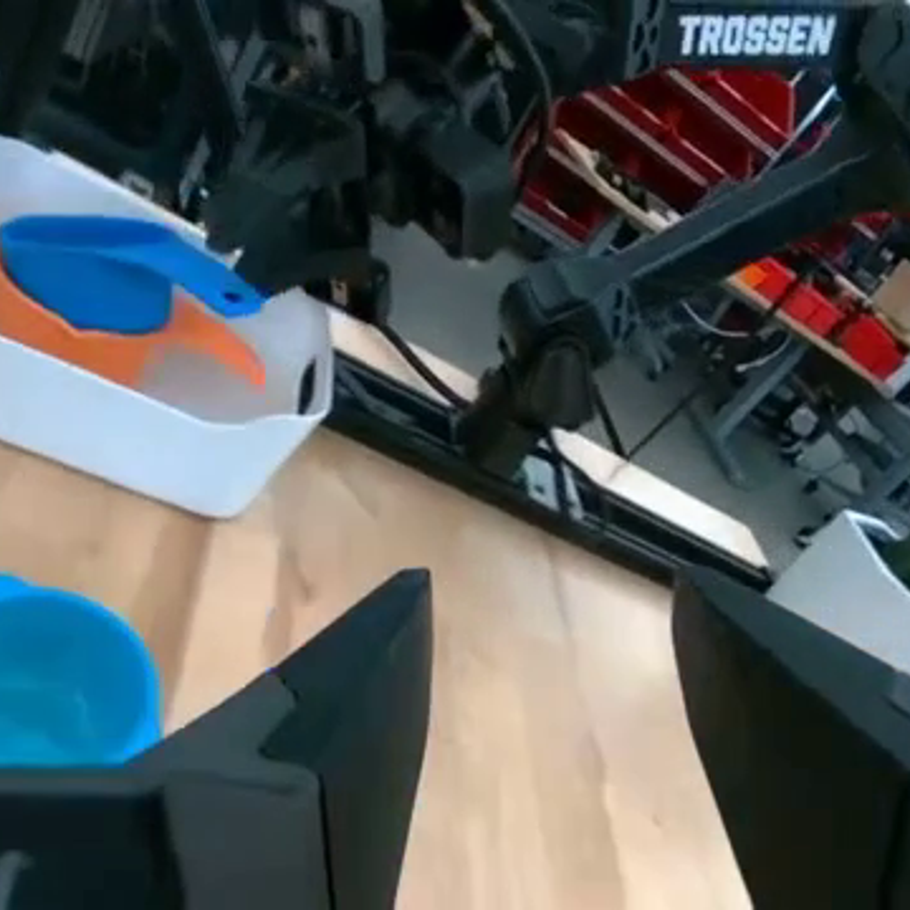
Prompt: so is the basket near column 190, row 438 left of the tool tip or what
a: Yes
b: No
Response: a

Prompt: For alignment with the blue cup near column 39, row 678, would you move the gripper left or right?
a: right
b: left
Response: b

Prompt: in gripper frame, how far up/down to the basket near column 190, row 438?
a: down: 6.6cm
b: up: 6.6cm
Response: a

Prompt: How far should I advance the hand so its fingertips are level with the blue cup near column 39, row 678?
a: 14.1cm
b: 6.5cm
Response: a

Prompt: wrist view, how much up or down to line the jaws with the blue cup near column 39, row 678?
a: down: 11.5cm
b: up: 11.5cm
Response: a

